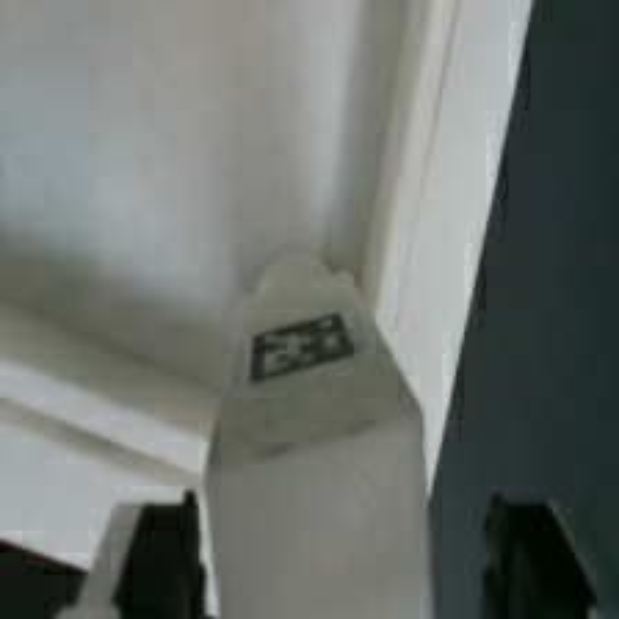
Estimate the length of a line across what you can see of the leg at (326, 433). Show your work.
Real size ~ 3.0 cm
Endpoints: (214, 433), (421, 433)
Size in pixels = 421 - 214 = 207 px
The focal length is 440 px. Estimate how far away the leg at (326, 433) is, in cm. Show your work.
Depth = focal length * real size / size in pixels = 440 * 3.0 / 207 = 6.4 cm
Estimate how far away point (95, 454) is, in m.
0.123
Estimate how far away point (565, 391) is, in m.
0.164
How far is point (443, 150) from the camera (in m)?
0.121
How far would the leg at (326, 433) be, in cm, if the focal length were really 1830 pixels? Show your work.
Depth = focal length * real size / size in pixels = 1830 * 3.0 / 207 = 26.5 cm
